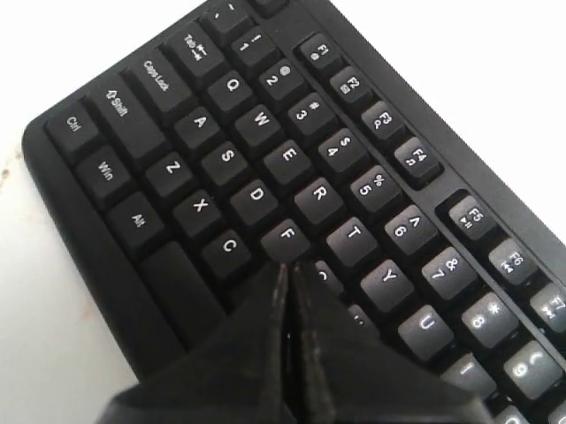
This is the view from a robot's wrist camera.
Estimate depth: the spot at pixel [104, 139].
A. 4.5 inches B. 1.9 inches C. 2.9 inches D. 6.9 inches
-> D
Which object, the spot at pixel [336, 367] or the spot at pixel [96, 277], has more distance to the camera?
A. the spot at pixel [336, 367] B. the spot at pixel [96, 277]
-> B
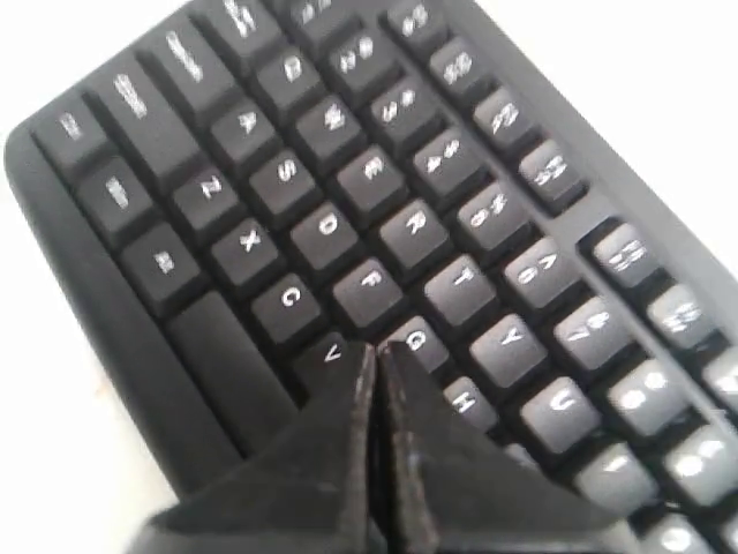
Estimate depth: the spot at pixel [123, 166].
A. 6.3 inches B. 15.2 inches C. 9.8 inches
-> A
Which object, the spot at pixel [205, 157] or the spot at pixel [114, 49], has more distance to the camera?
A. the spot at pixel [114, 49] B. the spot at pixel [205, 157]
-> A
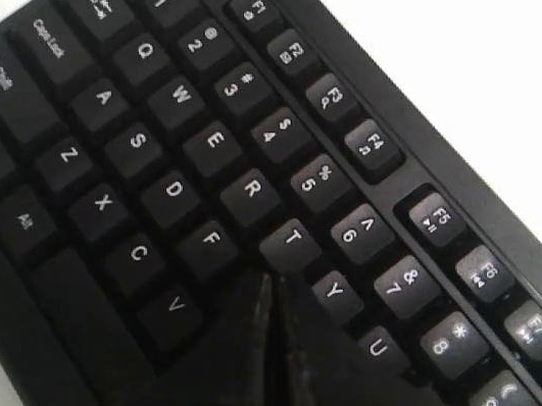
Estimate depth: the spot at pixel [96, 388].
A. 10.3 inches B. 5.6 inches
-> B
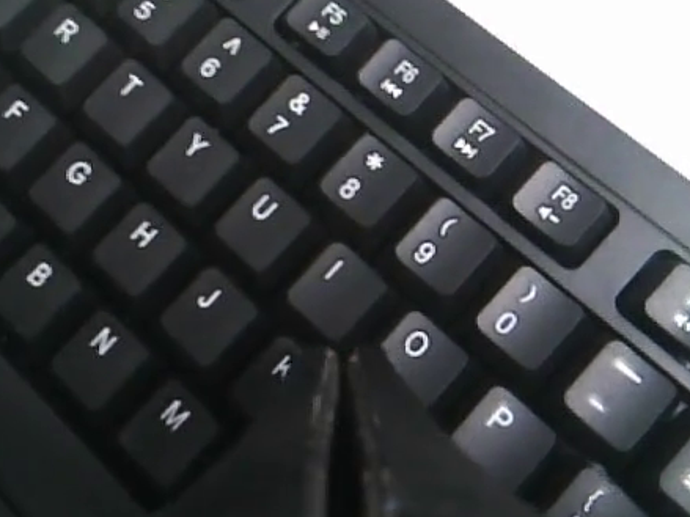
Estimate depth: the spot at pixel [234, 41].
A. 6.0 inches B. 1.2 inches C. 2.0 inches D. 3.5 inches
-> A
